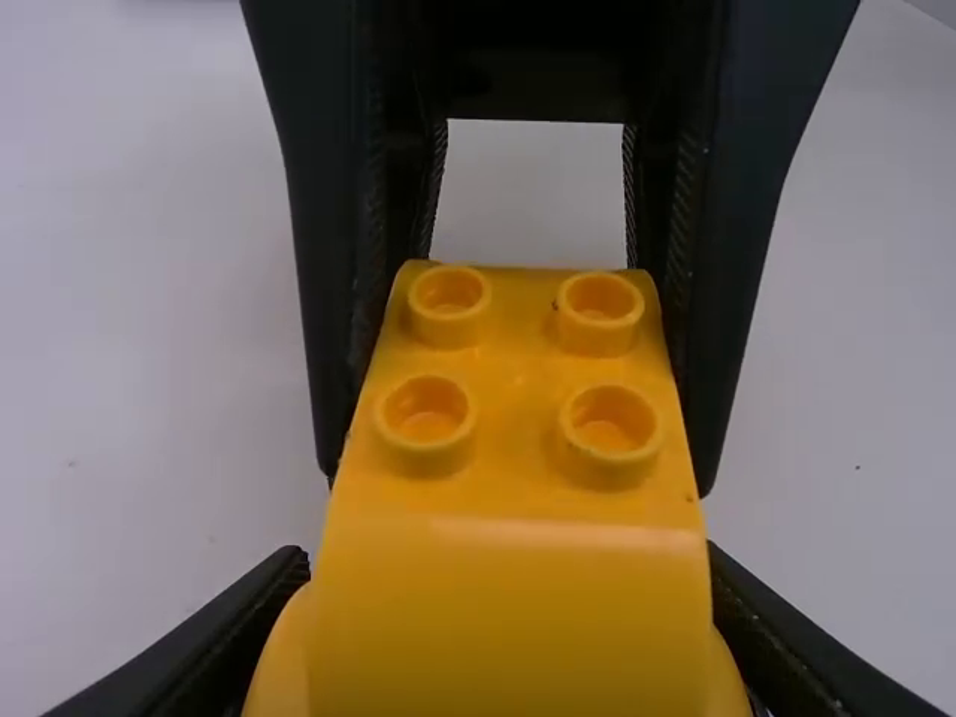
Current distance from fingertips to the orange-yellow block?
[1] 79 mm
[2] 50 mm
[3] 198 mm
[4] 125 mm
[2]
